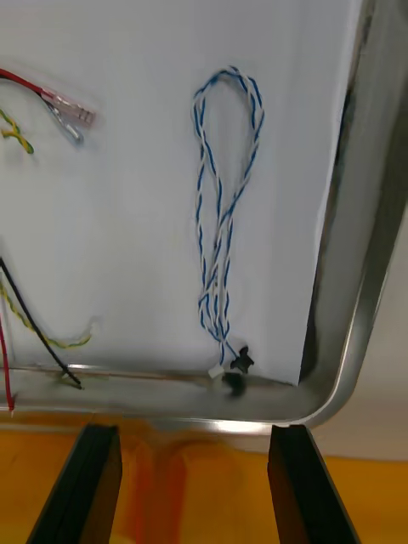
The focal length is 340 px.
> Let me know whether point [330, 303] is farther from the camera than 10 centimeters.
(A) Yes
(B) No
(A)
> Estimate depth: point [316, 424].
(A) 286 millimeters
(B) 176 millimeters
(B)
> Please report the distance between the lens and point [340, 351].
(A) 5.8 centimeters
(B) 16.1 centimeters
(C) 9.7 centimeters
(B)
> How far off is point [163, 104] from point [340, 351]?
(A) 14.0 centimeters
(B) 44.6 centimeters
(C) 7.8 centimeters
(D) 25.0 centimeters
(A)
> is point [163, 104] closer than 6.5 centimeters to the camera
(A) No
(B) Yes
(A)
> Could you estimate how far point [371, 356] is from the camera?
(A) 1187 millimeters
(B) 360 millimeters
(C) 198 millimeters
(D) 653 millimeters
(C)
